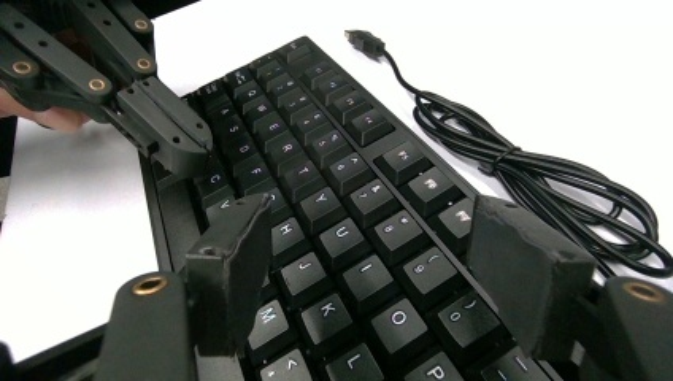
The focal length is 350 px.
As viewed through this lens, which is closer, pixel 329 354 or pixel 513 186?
pixel 329 354

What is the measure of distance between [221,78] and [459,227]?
177 mm

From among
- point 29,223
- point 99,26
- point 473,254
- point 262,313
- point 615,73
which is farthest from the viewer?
point 29,223

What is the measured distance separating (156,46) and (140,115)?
221 millimetres

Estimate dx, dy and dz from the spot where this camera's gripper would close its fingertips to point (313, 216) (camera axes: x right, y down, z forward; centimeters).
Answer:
(-1.8, 0.2, 2.7)

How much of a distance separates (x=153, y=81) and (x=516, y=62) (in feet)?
0.633

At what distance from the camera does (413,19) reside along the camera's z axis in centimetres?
25.1

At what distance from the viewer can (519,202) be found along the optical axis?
14.5 cm

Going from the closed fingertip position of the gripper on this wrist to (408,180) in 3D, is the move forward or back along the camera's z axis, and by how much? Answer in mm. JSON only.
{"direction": "forward", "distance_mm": 32}

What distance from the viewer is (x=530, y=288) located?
0.069 meters

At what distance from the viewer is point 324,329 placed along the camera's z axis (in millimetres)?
113

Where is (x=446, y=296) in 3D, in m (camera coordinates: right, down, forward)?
(0.036, 0.034, 0.112)

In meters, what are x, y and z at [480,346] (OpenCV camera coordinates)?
(0.042, 0.045, 0.100)

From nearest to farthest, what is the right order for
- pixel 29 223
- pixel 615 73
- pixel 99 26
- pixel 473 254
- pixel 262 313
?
pixel 473 254, pixel 262 313, pixel 99 26, pixel 615 73, pixel 29 223

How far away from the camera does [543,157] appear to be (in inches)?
5.68

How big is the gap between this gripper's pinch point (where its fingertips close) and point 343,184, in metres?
0.036

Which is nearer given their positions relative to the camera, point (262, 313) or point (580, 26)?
point (262, 313)

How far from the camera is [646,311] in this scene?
2.11 inches

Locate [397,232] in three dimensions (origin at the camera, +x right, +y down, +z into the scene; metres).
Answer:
(0.023, 0.015, 0.127)

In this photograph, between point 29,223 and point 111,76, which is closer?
point 111,76

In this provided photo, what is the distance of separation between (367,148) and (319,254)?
55 millimetres

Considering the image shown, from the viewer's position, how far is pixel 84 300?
0.161 meters

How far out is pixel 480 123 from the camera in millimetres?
164

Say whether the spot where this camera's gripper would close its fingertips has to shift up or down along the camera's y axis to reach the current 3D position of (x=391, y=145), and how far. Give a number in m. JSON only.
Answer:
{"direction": "up", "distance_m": 0.029}

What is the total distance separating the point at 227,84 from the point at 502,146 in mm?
163

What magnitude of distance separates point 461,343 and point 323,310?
4.4 centimetres

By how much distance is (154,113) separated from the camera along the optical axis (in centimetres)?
13.7
